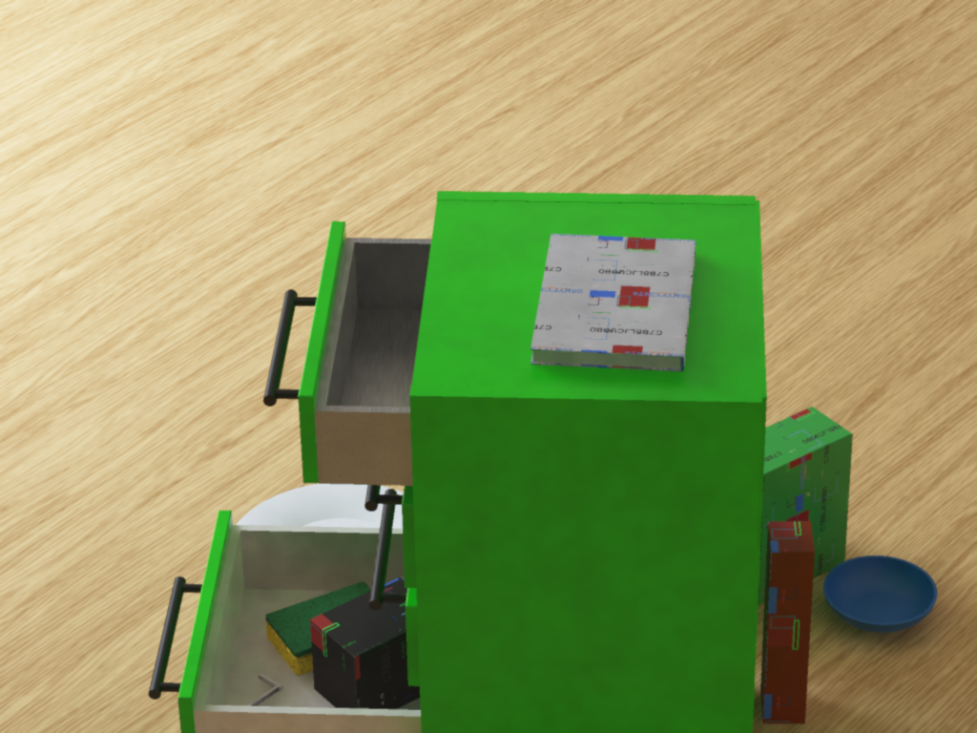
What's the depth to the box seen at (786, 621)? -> Maybe 2.73 m.
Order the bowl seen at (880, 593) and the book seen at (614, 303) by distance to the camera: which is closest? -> Pretty sure it's the book.
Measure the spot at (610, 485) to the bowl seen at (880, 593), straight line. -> ~0.67 m
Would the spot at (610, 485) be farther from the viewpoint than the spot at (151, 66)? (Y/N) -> N.
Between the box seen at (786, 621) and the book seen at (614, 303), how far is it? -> Approximately 0.46 m.
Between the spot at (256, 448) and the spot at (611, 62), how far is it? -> approx 0.93 m
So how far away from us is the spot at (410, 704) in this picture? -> 2.64 m or so.
